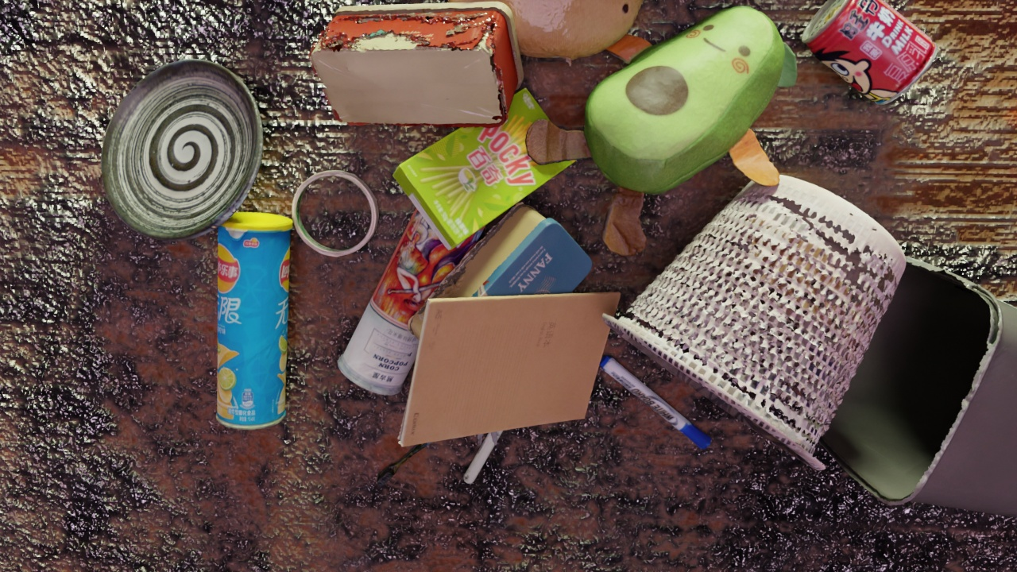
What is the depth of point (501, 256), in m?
0.659
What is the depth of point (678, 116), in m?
0.599
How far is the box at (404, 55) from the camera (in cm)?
63.0
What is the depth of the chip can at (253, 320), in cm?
73.4
